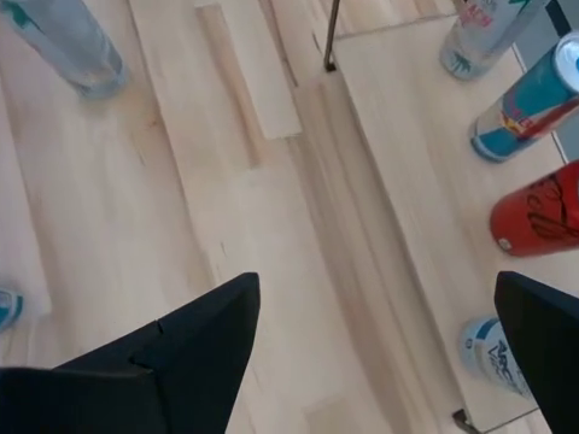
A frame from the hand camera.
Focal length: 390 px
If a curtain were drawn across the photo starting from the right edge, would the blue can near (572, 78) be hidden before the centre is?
Yes
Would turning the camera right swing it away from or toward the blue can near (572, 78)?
Toward
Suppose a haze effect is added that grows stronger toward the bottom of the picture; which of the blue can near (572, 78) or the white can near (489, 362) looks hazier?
The white can
